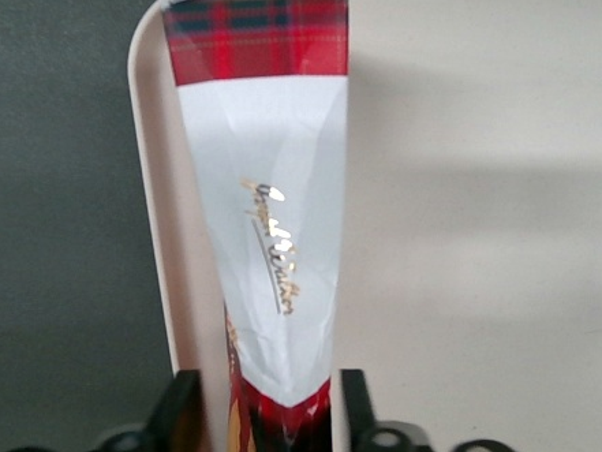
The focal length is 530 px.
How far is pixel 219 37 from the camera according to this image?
0.116 meters

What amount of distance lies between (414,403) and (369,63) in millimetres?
158

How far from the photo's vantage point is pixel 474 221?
0.236 m

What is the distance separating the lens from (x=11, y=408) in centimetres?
24.6

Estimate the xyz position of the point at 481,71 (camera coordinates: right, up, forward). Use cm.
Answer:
(7.6, 6.5, 22.3)

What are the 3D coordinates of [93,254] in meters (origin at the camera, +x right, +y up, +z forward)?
(-0.091, -0.013, 0.233)

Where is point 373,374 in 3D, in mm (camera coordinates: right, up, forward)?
(34, -70, 249)

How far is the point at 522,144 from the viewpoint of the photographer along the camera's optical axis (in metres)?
0.230

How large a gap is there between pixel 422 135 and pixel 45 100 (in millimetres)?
159

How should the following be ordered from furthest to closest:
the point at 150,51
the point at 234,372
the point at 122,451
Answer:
1. the point at 150,51
2. the point at 234,372
3. the point at 122,451

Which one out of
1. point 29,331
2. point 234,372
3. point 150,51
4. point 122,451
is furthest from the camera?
point 29,331

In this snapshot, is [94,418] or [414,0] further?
[94,418]

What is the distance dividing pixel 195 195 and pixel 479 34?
0.138 m

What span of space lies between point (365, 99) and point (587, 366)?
16.7 centimetres

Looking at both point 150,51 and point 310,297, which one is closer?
point 310,297

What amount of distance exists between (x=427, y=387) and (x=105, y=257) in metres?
0.160

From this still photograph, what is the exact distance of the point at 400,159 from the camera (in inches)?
9.01

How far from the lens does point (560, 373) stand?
0.830 ft

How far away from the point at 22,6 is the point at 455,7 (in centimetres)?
17.5

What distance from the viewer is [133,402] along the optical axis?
24.8cm

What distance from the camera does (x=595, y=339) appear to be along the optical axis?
25.0 centimetres

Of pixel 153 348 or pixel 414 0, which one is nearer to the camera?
pixel 414 0

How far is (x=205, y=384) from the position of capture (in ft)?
0.808
